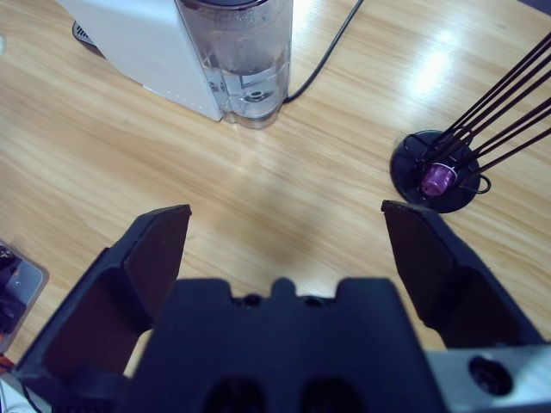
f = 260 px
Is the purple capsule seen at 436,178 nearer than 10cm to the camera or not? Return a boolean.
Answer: False
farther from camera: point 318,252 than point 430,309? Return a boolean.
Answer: True
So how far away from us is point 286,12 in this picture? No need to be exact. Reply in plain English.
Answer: Point 286,12 sits about 22cm away.
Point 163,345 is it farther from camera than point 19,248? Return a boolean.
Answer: False
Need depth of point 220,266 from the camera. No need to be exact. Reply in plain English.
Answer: Looks like 31cm.
